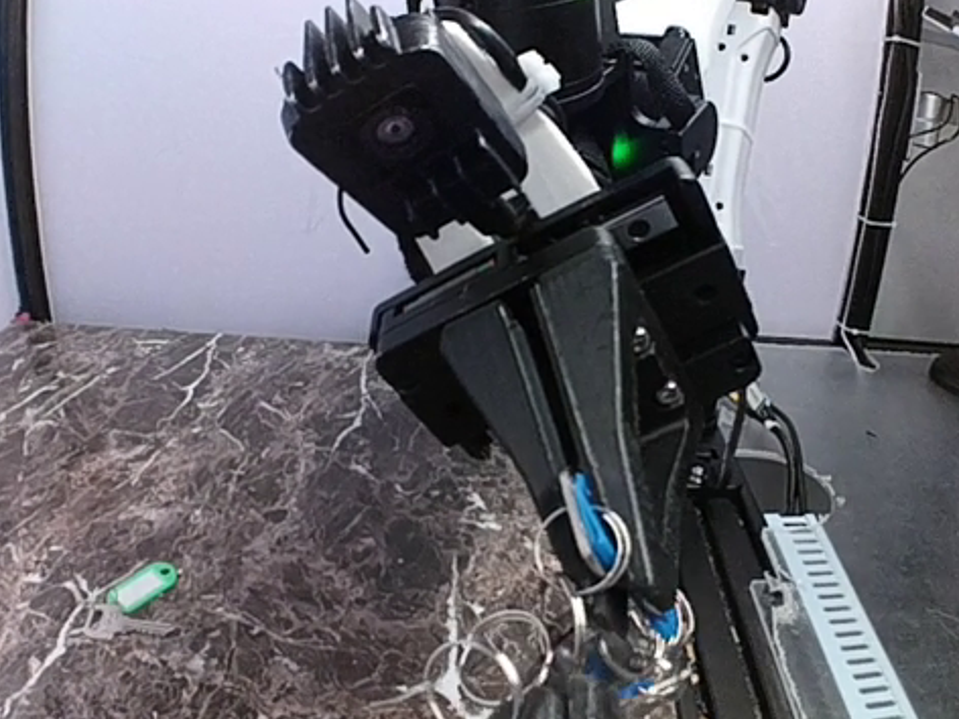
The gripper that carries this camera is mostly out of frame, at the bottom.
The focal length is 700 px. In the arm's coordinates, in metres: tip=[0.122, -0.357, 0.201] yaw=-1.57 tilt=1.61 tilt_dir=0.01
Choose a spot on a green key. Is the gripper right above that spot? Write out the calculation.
Green key: pixel (151, 583)
Going straight down, the gripper lands: below the picture
Gap right in the picture ~ -0.230 m
Gap up in the picture ~ 0.197 m
Picture right, in the arm's axes = (cos(yaw), sin(yaw)) = (cos(-1.57), sin(-1.57)) = (0.001, -1.000)
Picture up, in the arm's axes = (-sin(yaw), cos(yaw)) = (1.000, 0.001)
Move = gap right * picture right + gap up * picture up = -0.230 * (0.001, -1.000) + 0.197 * (1.000, 0.001) = (0.197, 0.230) m
New position = tip + move = (0.122, -0.357) + (0.197, 0.230) = (0.319, -0.127) m
Length of the move = sqrt(0.197**2 + 0.230**2) = 0.303 m
Lined up (within 0.02 m)? 0.303 >= 0.02, so no
